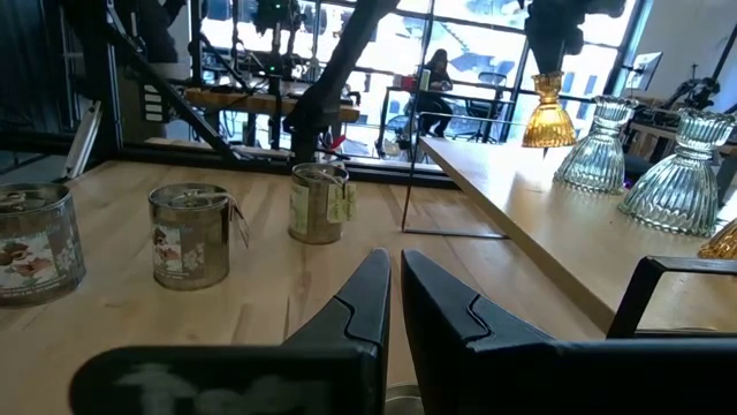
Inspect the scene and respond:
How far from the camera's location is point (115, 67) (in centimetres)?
64.5

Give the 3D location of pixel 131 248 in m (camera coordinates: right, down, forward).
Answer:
(-0.273, 0.048, 0.433)

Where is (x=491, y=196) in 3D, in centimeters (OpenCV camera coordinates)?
(10.6, -0.9, 31.8)

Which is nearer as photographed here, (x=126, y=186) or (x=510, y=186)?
(x=510, y=186)

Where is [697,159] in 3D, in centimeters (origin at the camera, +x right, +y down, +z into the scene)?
(26.3, -3.8, 29.4)

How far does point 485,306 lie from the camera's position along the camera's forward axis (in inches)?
2.77

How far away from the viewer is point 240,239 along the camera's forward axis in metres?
0.491

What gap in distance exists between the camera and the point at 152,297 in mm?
360

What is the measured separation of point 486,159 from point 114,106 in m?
0.645

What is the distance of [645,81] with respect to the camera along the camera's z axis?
11.469 ft

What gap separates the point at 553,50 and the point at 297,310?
432 millimetres

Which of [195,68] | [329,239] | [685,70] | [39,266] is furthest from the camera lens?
[685,70]

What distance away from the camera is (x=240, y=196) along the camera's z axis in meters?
0.621

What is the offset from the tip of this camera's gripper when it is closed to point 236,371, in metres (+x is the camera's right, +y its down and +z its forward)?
(-0.022, -0.004, -0.076)

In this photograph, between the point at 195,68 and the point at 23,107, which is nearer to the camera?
the point at 195,68

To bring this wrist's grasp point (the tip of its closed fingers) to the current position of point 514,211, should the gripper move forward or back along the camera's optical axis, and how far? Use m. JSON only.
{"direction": "forward", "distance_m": 0.181}

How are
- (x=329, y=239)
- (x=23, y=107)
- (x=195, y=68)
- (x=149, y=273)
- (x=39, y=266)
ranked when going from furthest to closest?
(x=23, y=107), (x=195, y=68), (x=329, y=239), (x=149, y=273), (x=39, y=266)

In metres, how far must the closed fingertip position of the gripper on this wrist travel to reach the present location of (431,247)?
0.443

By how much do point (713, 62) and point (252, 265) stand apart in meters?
4.563

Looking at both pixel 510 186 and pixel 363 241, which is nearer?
pixel 510 186

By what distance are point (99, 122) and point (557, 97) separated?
2.444 ft

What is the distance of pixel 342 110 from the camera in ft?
5.406

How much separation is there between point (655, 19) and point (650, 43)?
21.3cm

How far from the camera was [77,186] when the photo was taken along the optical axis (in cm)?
57.0

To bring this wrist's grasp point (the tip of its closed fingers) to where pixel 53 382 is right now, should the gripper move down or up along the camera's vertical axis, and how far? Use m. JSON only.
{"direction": "down", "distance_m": 0.106}

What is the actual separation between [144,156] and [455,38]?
3514 millimetres

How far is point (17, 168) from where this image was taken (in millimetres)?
599
